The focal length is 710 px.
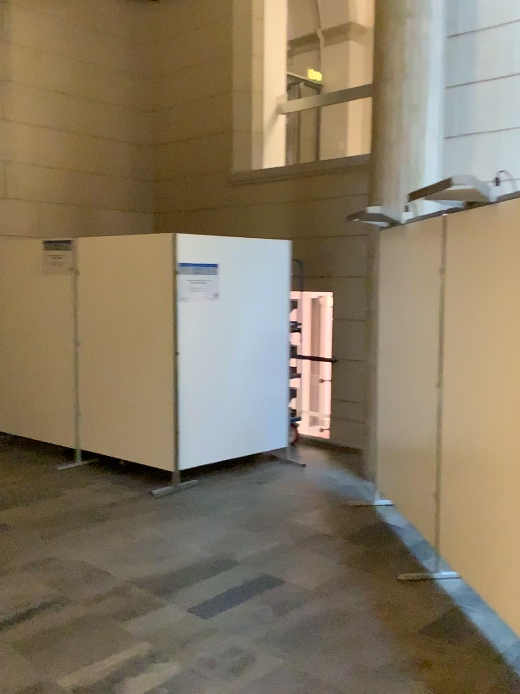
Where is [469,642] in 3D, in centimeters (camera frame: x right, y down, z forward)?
(92, 130, 315)

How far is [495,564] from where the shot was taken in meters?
3.19

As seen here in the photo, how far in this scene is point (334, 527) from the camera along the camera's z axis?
456cm

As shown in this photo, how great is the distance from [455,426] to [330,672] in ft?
4.55

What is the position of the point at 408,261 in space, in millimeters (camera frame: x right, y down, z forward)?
(888, -514, 4277)

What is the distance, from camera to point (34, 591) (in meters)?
3.58

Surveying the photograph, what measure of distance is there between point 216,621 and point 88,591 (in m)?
0.73

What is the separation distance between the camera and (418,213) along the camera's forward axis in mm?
3988

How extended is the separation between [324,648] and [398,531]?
1523mm

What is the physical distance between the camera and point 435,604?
3.51m

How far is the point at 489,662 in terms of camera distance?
118 inches

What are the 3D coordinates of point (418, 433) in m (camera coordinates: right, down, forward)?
(0.93, 0.51, 4.21)

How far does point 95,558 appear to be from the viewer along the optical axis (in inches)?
158

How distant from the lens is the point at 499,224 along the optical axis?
314 cm

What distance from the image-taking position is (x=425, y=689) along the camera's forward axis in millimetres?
2783

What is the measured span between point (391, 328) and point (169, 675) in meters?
2.53
